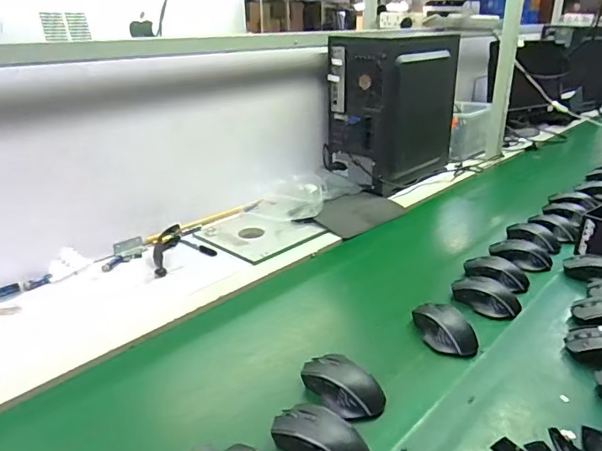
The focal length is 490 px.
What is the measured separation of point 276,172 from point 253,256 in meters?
0.302

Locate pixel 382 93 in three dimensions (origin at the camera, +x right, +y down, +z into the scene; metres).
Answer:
(0.193, -0.310, 1.146)

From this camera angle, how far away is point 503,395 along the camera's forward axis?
61.9 cm

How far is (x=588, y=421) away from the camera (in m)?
0.572

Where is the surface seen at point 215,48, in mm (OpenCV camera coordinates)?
(-188, -392, 1107)

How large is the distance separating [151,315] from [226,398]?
9.23 inches

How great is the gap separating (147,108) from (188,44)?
194 mm

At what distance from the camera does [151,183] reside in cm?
104.6

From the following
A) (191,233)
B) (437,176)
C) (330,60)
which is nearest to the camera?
(191,233)

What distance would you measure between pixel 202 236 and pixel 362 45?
0.569 meters

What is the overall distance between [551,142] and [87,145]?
158.9cm

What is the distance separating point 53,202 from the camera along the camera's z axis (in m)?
0.922

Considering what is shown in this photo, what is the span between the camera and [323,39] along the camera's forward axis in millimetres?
1177

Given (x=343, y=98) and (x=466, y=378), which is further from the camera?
(x=343, y=98)

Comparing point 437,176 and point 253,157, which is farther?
point 437,176

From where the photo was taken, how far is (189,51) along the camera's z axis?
1.100 m

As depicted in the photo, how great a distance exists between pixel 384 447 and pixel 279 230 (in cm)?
59.5

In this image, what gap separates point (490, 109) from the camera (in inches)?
60.36

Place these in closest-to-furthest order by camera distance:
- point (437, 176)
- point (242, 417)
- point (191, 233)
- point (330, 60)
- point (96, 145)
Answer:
point (242, 417), point (96, 145), point (191, 233), point (330, 60), point (437, 176)

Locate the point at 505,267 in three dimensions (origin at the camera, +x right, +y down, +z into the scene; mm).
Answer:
(362, 75, 847)

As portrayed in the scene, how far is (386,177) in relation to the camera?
123.7 centimetres

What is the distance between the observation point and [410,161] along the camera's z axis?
4.175ft

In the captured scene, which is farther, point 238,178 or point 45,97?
point 238,178
